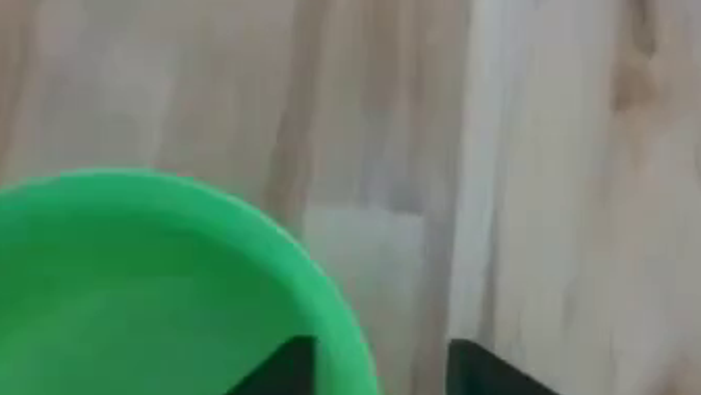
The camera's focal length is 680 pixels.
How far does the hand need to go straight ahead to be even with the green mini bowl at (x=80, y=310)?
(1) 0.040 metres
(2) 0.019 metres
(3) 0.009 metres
1

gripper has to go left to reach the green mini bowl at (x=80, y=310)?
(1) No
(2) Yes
2

